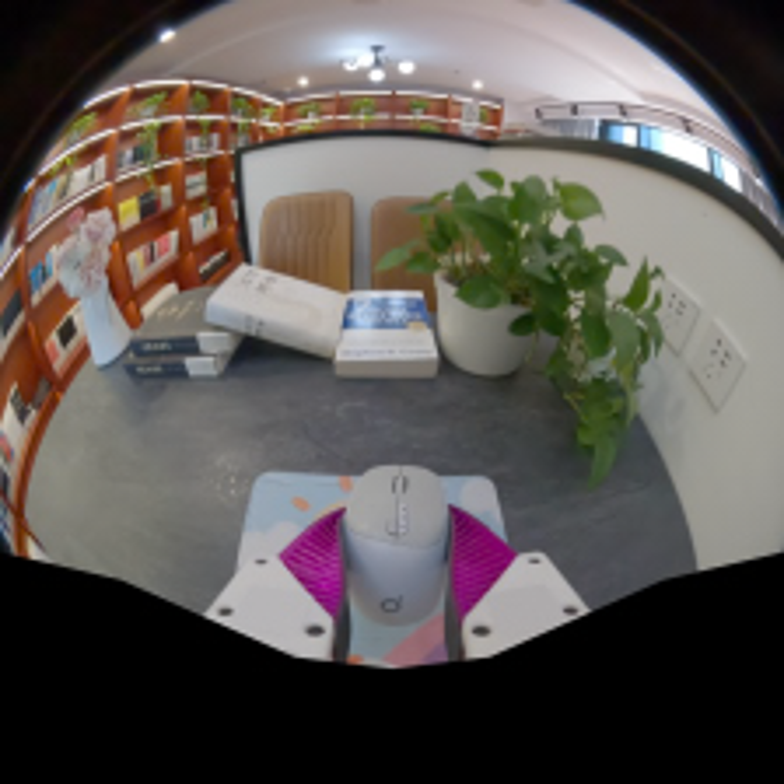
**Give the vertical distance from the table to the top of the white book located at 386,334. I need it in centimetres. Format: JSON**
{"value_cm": 3.3}

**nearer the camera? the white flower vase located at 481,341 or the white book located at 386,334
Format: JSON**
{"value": "white flower vase"}

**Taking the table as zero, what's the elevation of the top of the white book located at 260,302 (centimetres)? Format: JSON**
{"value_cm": 10.5}

